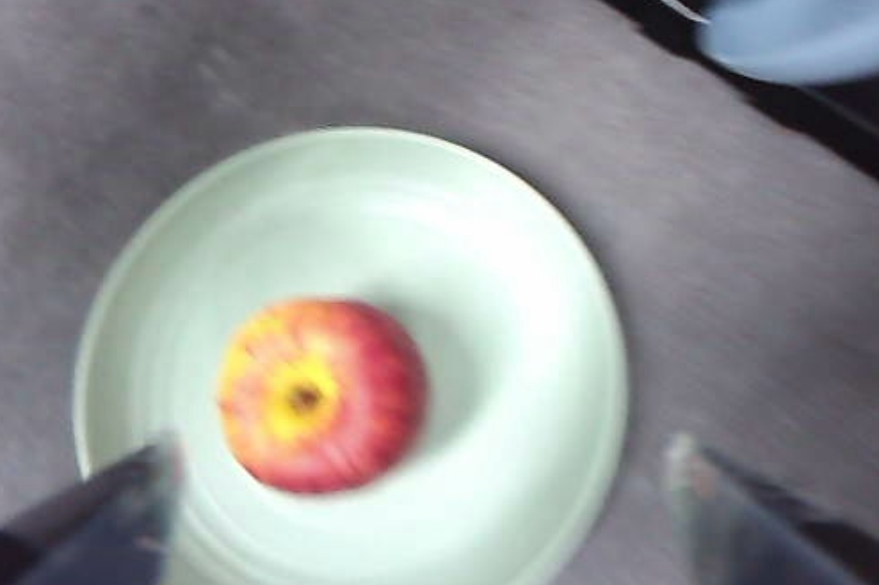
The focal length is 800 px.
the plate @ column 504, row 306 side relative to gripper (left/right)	right
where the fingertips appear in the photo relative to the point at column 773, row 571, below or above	above
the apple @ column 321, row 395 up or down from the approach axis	down
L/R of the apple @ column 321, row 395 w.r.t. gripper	left
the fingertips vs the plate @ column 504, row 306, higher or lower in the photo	lower
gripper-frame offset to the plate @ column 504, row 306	right by 29 mm, down by 42 mm, forward by 175 mm
